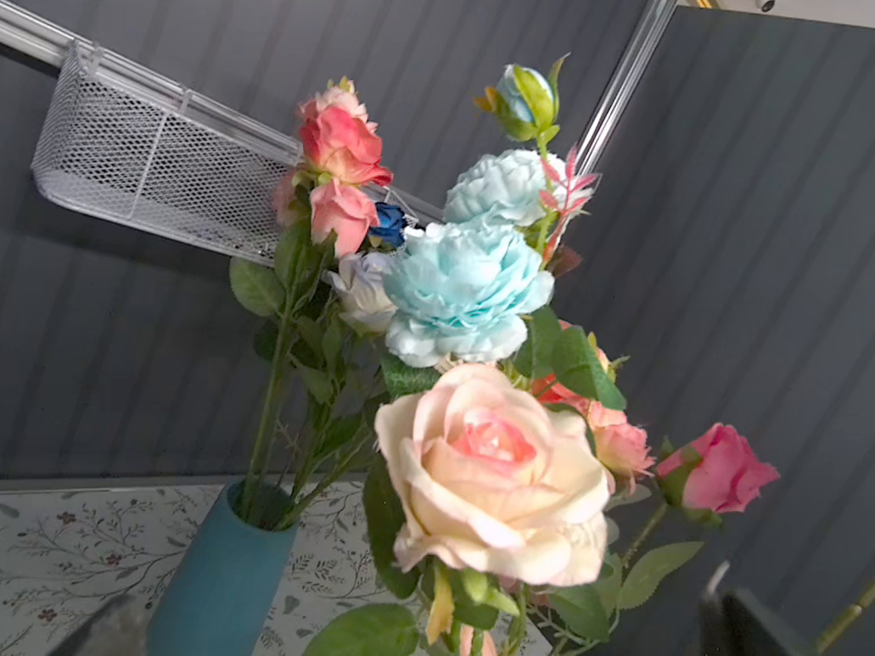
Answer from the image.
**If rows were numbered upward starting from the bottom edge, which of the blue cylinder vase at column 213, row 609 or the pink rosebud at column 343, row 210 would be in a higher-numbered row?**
the pink rosebud

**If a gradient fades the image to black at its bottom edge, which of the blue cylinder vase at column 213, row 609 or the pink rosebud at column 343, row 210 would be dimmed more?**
the blue cylinder vase

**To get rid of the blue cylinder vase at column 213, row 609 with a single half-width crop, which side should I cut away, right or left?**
left

